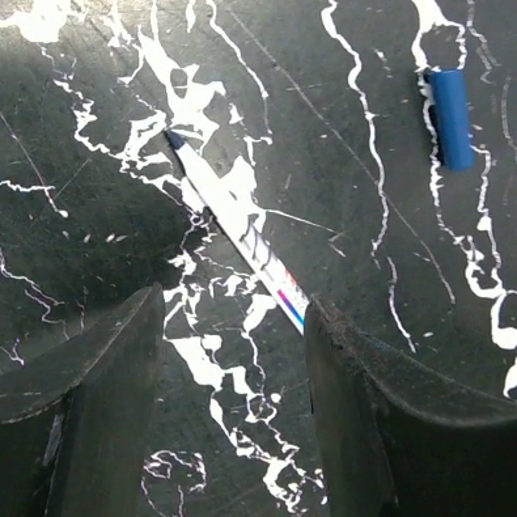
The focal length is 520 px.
[request] If the gripper visits the blue cap at (448, 85) and then comes home, is the homeward part of the trip rightward as seen from the wrist camera?
[reply] No
[request] If someone said the camera shows the blue cap at (448, 85) on the gripper's left, would you agree or disagree?
[reply] Disagree
